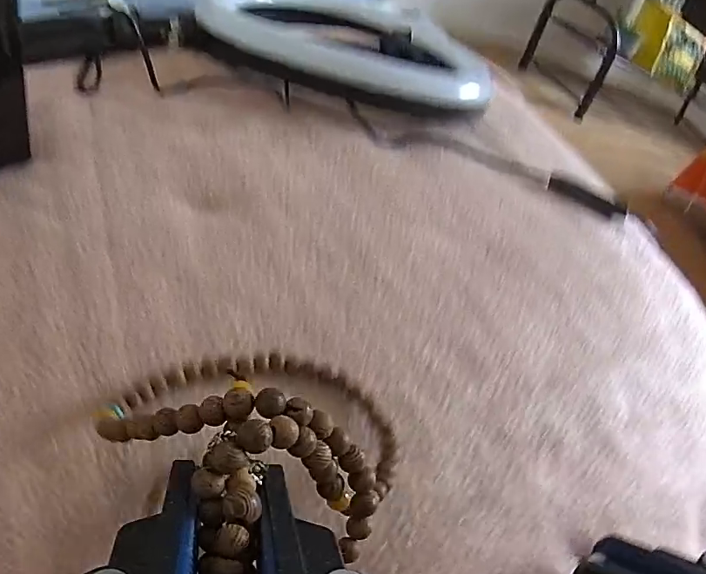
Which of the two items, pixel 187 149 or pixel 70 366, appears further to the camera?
pixel 187 149

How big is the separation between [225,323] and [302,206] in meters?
0.09

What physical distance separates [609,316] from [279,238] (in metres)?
0.20

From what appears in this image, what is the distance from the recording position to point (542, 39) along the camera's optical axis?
1.93 meters

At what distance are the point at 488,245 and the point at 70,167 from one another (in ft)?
0.75

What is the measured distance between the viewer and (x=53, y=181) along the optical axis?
0.742 ft

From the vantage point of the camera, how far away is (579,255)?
1.079ft

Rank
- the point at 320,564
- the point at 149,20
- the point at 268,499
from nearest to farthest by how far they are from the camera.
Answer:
the point at 320,564, the point at 268,499, the point at 149,20

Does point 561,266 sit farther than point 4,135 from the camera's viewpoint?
Yes

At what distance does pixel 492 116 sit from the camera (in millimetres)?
446

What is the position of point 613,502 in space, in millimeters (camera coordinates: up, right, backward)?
(-89, 122, -206)

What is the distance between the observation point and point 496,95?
493 mm

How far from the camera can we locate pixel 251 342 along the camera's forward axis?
0.654 ft

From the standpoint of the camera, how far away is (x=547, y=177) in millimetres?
394

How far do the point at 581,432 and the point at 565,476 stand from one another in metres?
0.03

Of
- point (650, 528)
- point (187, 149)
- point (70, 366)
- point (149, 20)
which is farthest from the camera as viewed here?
point (149, 20)

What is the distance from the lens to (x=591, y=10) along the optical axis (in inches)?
68.91

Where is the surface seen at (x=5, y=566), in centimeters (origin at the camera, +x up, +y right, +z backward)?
(-7.9, -9.5, -11.3)

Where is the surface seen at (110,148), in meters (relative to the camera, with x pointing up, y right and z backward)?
(0.076, -0.123, -0.256)

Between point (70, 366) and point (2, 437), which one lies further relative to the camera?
point (70, 366)

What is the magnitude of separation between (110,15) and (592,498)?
1.331 feet

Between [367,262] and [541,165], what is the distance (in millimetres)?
231

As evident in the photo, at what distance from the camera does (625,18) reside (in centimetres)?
160.0
